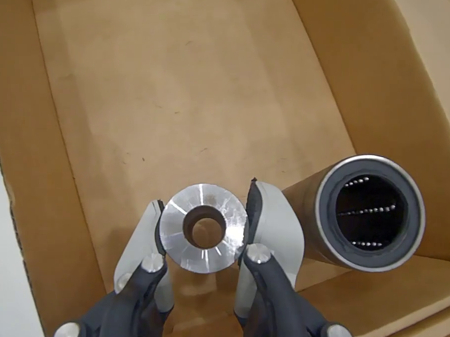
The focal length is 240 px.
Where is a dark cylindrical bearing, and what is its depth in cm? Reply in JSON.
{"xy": [360, 211], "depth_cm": 12.3}
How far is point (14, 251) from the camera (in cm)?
10.1
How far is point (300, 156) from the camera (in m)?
0.173
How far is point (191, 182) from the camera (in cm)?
17.0
